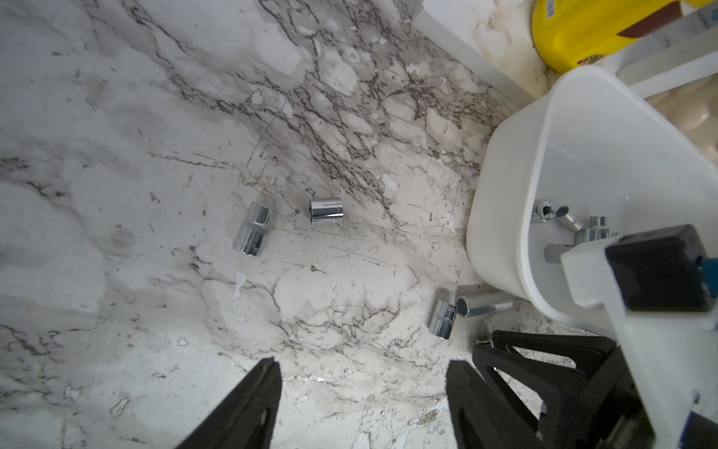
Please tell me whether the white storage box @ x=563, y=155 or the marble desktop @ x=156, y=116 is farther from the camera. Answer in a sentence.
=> The white storage box, it's more distant.
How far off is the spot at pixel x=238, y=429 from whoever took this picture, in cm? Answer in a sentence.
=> It's 6.7 cm away.
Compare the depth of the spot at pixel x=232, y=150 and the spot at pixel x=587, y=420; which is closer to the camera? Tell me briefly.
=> the spot at pixel x=587, y=420
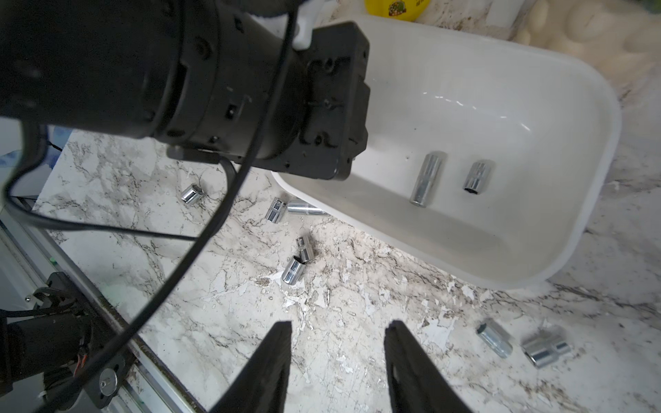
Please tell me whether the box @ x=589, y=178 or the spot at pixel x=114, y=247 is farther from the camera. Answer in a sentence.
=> The spot at pixel x=114, y=247, it's more distant.
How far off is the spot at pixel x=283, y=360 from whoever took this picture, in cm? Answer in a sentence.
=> It's 9.2 cm away.
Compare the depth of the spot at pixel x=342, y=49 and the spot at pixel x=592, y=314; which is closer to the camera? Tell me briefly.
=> the spot at pixel x=342, y=49
